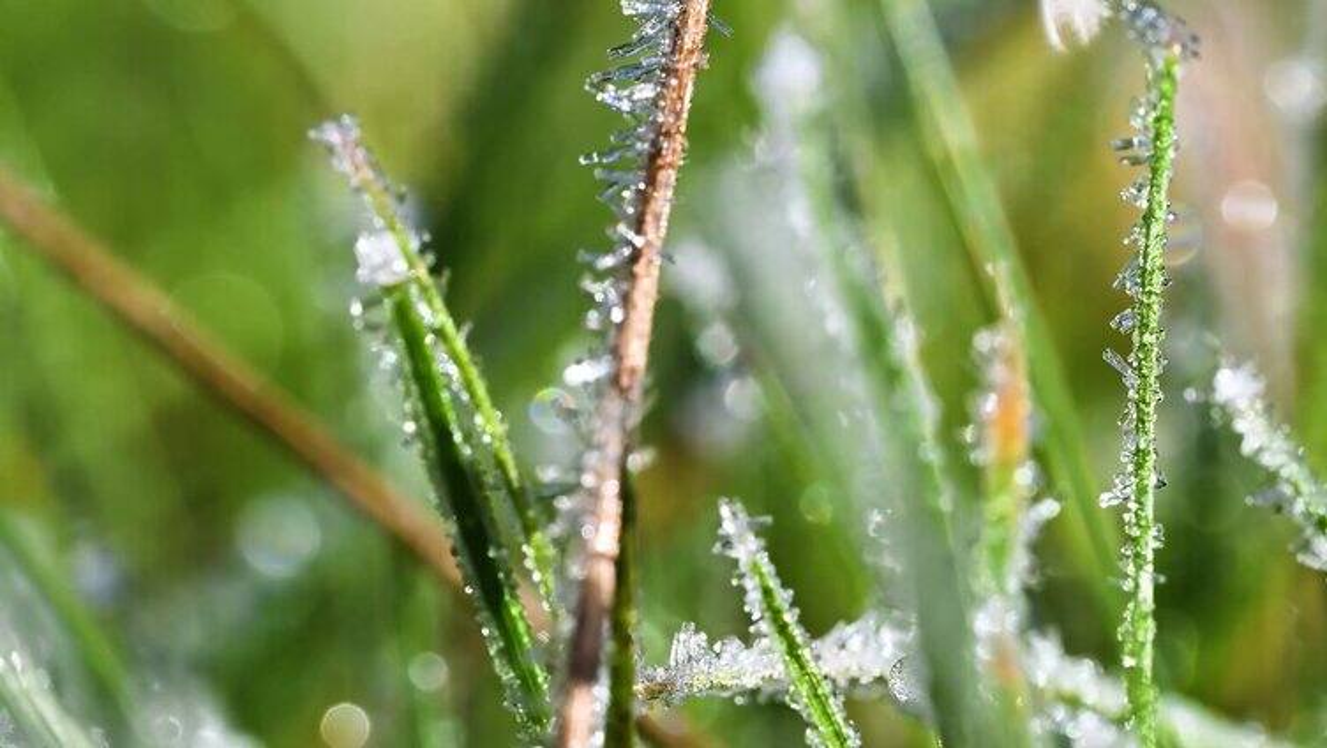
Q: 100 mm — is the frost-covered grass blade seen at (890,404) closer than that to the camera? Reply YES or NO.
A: NO
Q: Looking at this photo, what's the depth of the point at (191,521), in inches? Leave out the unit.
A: 7.8
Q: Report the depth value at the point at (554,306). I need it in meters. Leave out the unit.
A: 0.202
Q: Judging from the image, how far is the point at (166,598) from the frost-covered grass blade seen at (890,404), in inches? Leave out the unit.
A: 2.8
